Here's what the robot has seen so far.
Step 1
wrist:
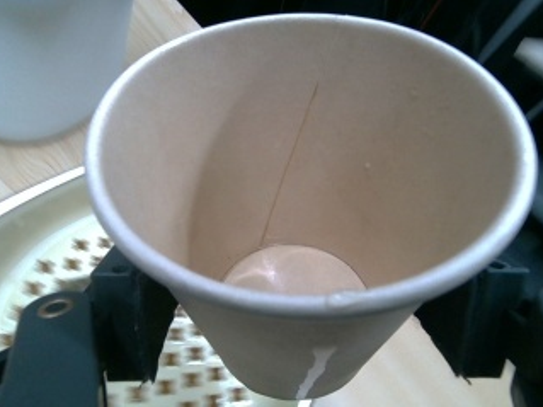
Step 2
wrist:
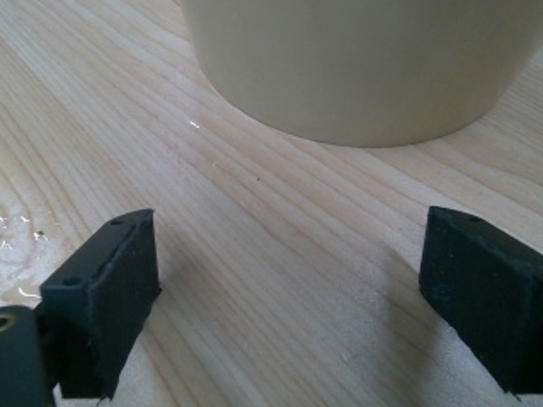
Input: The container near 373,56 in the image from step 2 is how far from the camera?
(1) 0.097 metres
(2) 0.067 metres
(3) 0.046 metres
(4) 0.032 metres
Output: (1)
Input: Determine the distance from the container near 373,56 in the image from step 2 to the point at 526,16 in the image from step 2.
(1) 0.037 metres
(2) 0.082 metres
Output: (1)
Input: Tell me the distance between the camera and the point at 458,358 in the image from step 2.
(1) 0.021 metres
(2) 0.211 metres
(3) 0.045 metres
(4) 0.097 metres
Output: (4)
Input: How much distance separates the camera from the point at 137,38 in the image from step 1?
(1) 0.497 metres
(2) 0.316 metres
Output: (1)
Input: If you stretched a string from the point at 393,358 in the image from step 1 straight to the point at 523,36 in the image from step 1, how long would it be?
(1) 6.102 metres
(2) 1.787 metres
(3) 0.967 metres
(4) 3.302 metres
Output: (2)
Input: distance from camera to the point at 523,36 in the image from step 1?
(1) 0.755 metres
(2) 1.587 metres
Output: (2)
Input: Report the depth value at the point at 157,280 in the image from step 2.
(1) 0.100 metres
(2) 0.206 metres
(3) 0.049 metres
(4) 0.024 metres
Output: (1)
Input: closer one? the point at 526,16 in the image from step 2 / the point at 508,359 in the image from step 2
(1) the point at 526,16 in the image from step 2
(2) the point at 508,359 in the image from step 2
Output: (2)
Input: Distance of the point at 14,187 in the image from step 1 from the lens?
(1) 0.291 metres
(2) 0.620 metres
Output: (1)
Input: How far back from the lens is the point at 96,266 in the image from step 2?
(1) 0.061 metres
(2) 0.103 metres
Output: (1)
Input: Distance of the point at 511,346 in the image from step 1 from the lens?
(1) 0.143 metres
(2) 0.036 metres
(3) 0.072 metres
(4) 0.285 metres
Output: (3)
